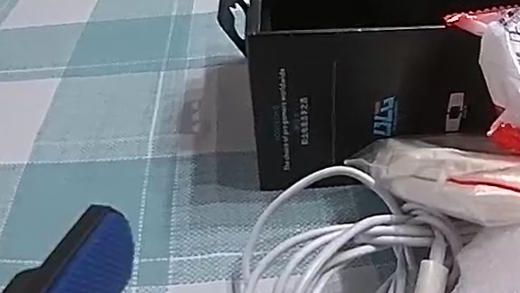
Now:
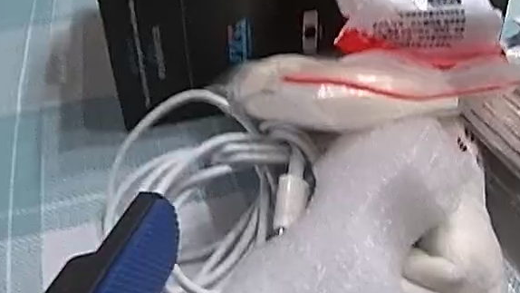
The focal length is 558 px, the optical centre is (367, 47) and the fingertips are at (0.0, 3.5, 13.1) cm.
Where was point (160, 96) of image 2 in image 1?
[303, 164]
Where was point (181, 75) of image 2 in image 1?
[324, 144]
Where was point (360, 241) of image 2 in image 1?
out of view
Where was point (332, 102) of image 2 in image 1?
[486, 199]
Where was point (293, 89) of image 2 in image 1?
[452, 187]
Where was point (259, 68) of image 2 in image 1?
[410, 152]
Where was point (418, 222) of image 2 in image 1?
out of view
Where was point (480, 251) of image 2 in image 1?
out of view
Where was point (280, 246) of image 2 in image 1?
out of view
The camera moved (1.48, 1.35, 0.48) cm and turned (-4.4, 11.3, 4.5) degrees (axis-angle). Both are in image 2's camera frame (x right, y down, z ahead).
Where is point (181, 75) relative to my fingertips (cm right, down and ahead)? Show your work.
Same point in image 1: (324, 144)
Lens distortion: too large to triangulate
Depth ≈ 20.7 cm
Right of the camera ≈ -7.2 cm
Down from the camera ≈ 1.1 cm
From the fingertips = (right, down, depth) - fingertips = (-7.2, 1.1, 20.7) - (0.0, 3.5, 13.1) = (-7.2, -2.4, 7.6) cm
Between the fingers? no
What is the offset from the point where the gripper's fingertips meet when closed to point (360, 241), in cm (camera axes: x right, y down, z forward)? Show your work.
Same point in image 1: out of view, so can't triangulate
Depth ≈ 12.4 cm
Right of the camera ≈ -0.2 cm
Down from the camera ≈ 4.5 cm
From the fingertips = (right, down, depth) - fingertips = (-0.2, 4.5, 12.4) - (0.0, 3.5, 13.1) = (-0.2, 1.0, -0.7) cm
Between the fingers? yes
